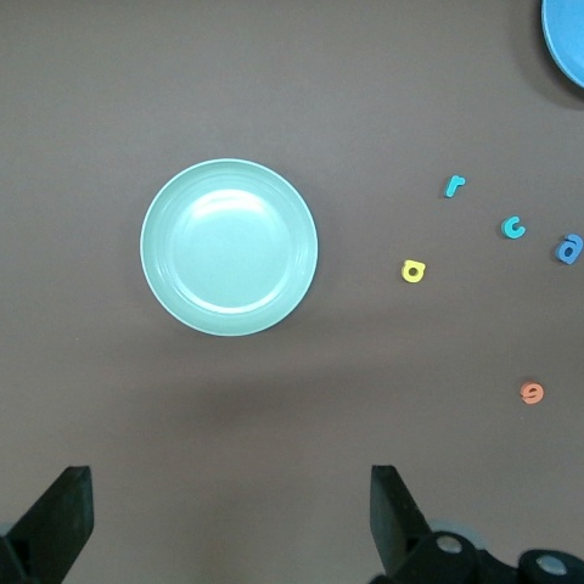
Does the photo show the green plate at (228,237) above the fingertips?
Yes.
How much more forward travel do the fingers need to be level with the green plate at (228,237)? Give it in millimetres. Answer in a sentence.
Along where the gripper points, the separation between its tips and the green plate at (228,237) is 389 mm.
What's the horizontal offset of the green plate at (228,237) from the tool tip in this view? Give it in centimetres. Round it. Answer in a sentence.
Taken left-right from the claw, the green plate at (228,237) is located 3 cm left.
